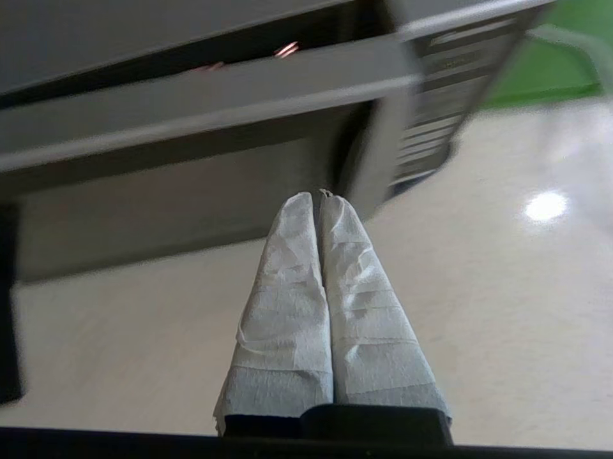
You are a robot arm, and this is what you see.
What's the distance from my viewpoint to point (x=196, y=303)? Answer in a sentence. It's 18.0 in away.
Is point (x=440, y=23) more distant from the camera than 4 in? Answer yes or no. Yes
Check whether the distance from the camera to point (x=72, y=25) is below 20 in. Answer yes or no. Yes
Estimate how far from the lens point (x=430, y=241) is. Tell me briefly. 19.5 in, roughly.
Give the depth of point (x=121, y=342) relative to the camera. Tell me briefly. About 17.5 in from the camera.
From this vantage point, how far off is point (x=612, y=259)? Tell me briefly. Roughly 19.5 in from the viewpoint.
In the actual world, point (x=72, y=25) is how far from point (x=235, y=234)? Tell me briefly. 10.0 in
